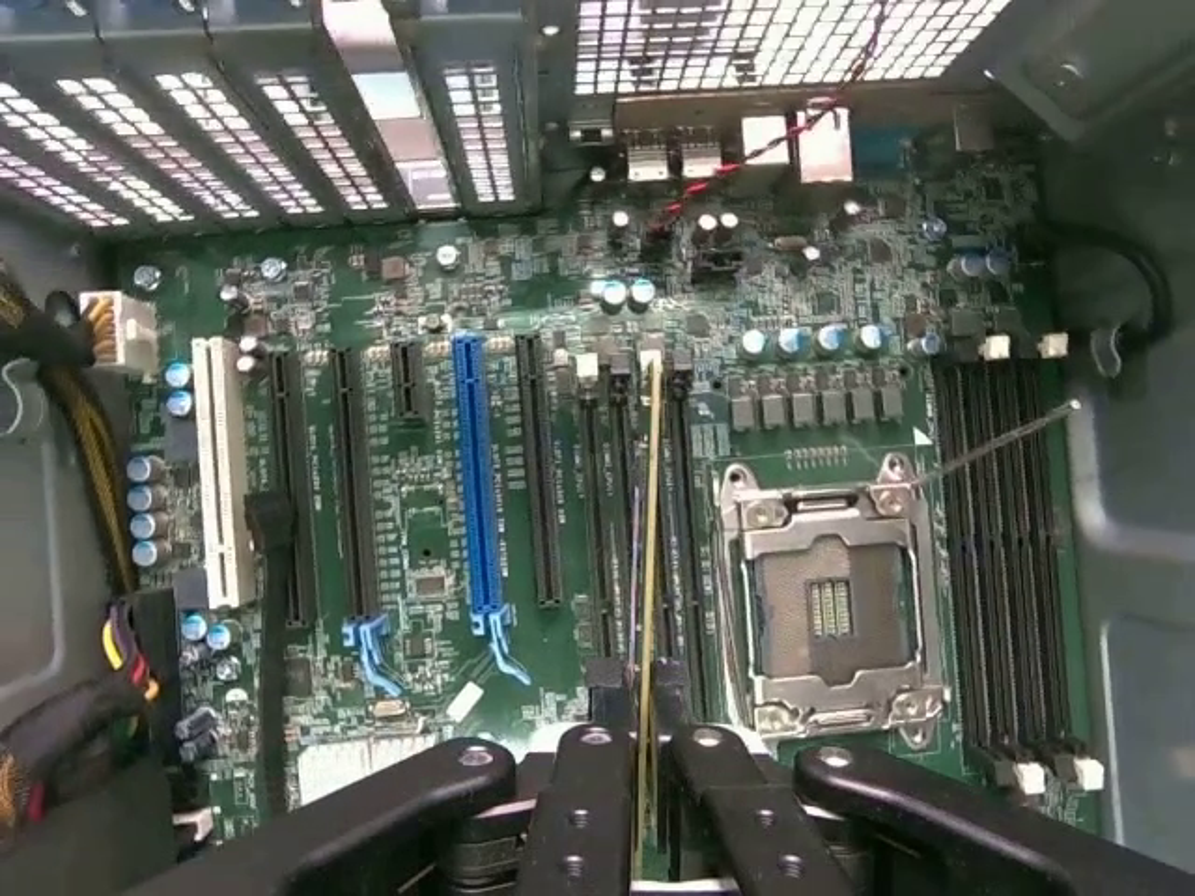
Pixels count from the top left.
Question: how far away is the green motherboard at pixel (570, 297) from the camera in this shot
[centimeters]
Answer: 25.3 cm

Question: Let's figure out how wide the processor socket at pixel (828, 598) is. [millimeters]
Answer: 76 mm

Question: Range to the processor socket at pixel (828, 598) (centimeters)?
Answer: 25.2 cm

